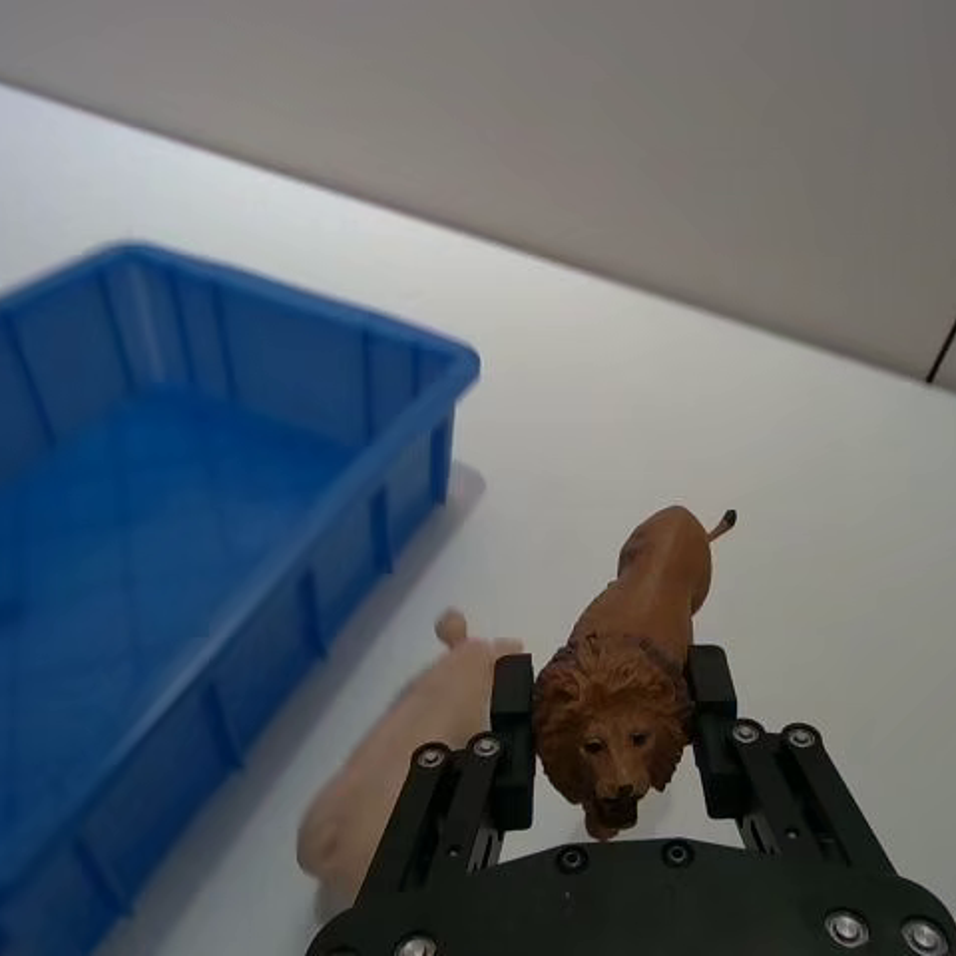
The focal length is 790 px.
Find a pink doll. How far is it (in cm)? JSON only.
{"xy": [385, 779], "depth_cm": 20.7}
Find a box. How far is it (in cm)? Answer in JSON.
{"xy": [385, 520], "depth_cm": 29.9}
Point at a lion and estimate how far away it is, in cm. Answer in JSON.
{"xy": [658, 582], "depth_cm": 18.0}
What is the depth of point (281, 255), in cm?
51.0
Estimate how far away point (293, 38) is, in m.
0.54
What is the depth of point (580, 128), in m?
0.51
